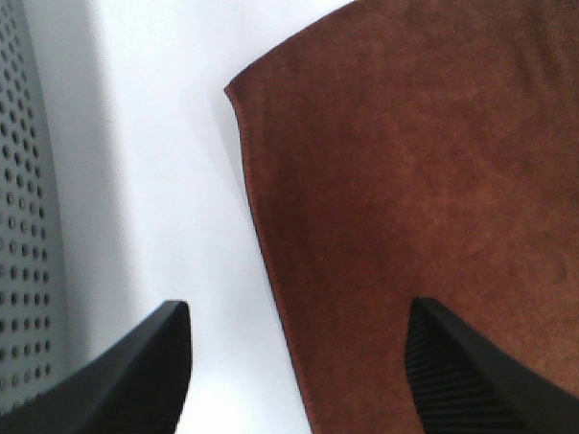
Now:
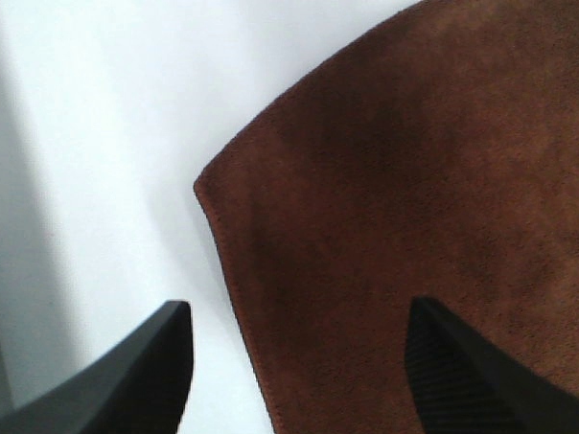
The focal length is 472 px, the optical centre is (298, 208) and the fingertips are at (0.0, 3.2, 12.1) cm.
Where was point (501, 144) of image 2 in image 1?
[444, 90]
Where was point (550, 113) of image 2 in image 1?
[477, 72]
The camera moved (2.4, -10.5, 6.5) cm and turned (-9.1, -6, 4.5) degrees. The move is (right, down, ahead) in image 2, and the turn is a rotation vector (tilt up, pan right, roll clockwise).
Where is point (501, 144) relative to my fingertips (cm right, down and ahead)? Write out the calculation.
Same point in image 1: (444, 90)
Lens distortion: small
Corrected for the turn = (444, 90) rotated by (9.1, 6, -4.5) degrees = (497, -15)
Disparity in y = -15 - 144 = -159 px
Pixels from centre = -15 - 208 = -223 px
Depth = (focal length * move down - pixels from centre * move ahead) / disparity = (472 * (-10.5) - (-223) * 6.5) / (-159) = (-4956 - (-1449.5)) / (-159) = -3506.5 / (-159) = 22.1 cm
Right of the camera = (x - centre x) * depth / focal length = (501 - 298) * 22.1 / 472 = 9.5 cm
Down from the camera = (y - centre y) * depth / focal length = (144 - 208) * 22.1 / 472 = -3.0 cm
From the fingertips = (right, down, depth) - fingertips = (9.5, -3.0, 22.1) - (0.0, 3.2, 12.1) = (9.5, -6.2, 10.0) cm
Between the fingers? no
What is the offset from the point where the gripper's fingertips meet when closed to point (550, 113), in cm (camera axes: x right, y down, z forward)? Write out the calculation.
Same point in image 1: (477, 72)
Lens distortion: small
Corrected for the turn = (477, 72) rotated by (9.1, 6, -4.5) degrees = (535, -41)
Disparity in y = -41 - 113 = -154 px
Pixels from centre = -41 - 208 = -249 px
Depth = (focal length * move down - pixels from centre * move ahead) / disparity = (472 * (-10.5) - (-249) * 6.5) / (-154) = (-4956 - (-1618.5)) / (-154) = -3337.5 / (-154) = 21.7 cm
Right of the camera = (x - centre x) * depth / focal length = (550 - 298) * 21.7 / 472 = 11.6 cm
Down from the camera = (y - centre y) * depth / focal length = (113 - 208) * 21.7 / 472 = -4.4 cm
From the fingertips = (right, down, depth) - fingertips = (11.6, -4.4, 21.7) - (0.0, 3.2, 12.1) = (11.6, -7.6, 9.6) cm
Between the fingers? no
